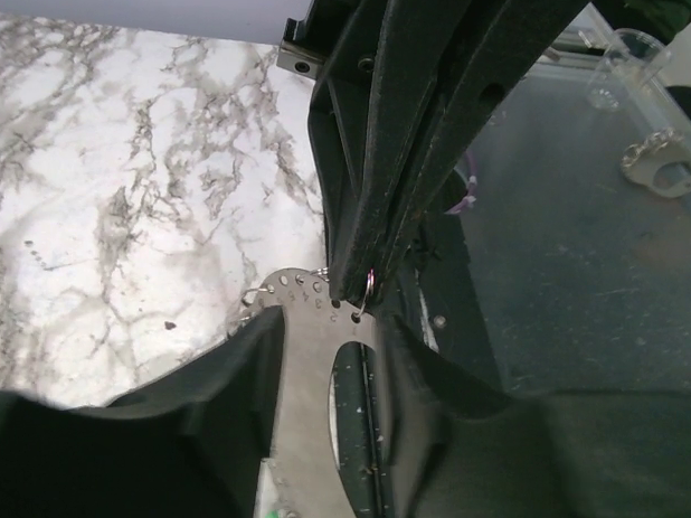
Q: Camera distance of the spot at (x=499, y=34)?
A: Its depth is about 11.5 cm.
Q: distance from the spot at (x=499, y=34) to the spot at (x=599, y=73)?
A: My estimate is 80.0 cm.
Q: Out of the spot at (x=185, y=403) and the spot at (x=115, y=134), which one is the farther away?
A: The spot at (x=115, y=134), by depth.
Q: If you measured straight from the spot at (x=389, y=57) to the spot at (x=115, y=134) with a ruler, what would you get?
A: Best guess: 46.7 cm.
